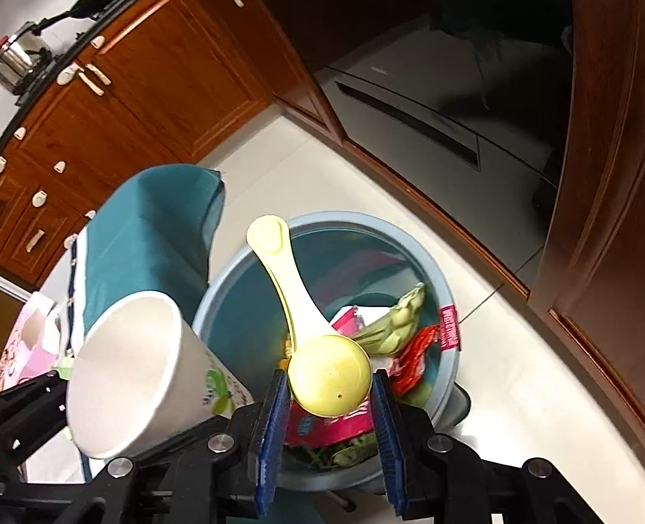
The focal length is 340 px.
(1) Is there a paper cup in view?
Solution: Yes, a white paper cup is on the left side of the photo.
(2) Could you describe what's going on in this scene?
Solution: A gripper is holding a pale yellow spoon above an open bin containing food scraps and wrappers. Around it is a kitchen with wooden cabinets, a light tiled floor and a white cup beside a teal cloth-like surface.
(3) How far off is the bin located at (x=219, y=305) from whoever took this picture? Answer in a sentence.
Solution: The bin located at (x=219, y=305) sits 313 mm from the camera.
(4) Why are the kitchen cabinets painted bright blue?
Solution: They aren't blue; they're reddish-brown wood.
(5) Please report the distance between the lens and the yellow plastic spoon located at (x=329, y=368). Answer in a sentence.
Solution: In camera coordinates, the yellow plastic spoon located at (x=329, y=368) has a depth of 111 mm.
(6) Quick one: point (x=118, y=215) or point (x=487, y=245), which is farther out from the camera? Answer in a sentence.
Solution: When point (x=487, y=245) and point (x=118, y=215) are compared by camera distance, the farther is point (x=487, y=245).
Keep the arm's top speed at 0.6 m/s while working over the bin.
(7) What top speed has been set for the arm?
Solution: The arm's top speed is set to 0.6 m/s.
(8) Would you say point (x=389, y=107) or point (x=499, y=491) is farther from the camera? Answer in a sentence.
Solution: Of point (x=389, y=107) and point (x=499, y=491), the more distant from the viewpoint is point (x=389, y=107).
